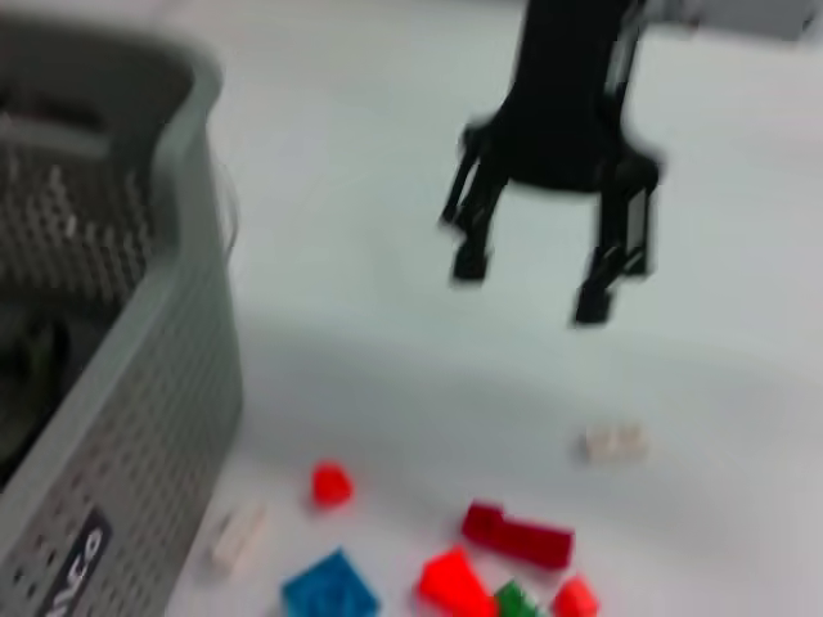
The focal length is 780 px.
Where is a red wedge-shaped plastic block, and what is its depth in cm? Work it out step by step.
Location: (542, 545)
Edges: (464, 518), (571, 554)
Size in the image = sqrt((571 - 464)^2 + (554 - 518)^2) = 113 px
True size ≈ 5.0 cm
Depth = focal length * true size / size in the image = 780 * 5.0 / 113 = 34.5 cm
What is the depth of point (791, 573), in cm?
36.4
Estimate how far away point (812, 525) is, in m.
0.382
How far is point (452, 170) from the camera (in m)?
0.574
